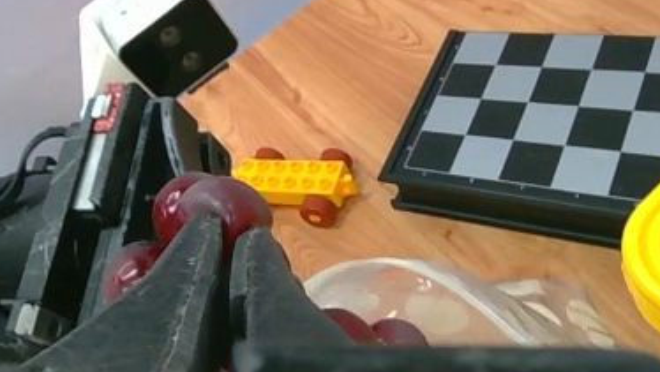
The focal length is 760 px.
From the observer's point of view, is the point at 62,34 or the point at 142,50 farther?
the point at 62,34

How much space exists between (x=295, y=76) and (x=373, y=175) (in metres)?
0.164

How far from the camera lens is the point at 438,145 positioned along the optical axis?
566mm

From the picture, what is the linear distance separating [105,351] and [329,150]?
1.775ft

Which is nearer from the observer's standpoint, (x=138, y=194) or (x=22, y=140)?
(x=138, y=194)

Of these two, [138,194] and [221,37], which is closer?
[138,194]

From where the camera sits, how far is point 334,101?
0.692 metres

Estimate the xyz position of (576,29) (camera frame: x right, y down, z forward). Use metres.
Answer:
(0.202, -0.131, 0.640)

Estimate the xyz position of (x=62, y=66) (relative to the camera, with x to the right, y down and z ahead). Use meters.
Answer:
(-0.272, -0.122, 0.743)

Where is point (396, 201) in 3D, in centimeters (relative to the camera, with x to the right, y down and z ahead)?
(4.9, 1.2, 59.2)

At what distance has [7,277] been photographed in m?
0.259

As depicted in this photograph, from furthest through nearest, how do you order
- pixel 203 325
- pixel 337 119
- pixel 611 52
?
pixel 337 119 > pixel 611 52 > pixel 203 325

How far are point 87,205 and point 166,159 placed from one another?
0.036m

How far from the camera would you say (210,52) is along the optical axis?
0.306 metres

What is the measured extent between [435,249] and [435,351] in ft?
1.727

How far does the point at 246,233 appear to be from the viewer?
0.132 meters

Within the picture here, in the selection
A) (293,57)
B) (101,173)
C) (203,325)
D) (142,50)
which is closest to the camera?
(203,325)

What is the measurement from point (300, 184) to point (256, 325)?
0.512 metres

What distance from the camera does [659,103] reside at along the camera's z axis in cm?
51.8

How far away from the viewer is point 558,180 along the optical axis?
1.676ft

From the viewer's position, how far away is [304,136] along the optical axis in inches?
26.68

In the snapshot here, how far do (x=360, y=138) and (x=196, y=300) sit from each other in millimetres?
556

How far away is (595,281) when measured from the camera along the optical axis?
19.76 inches
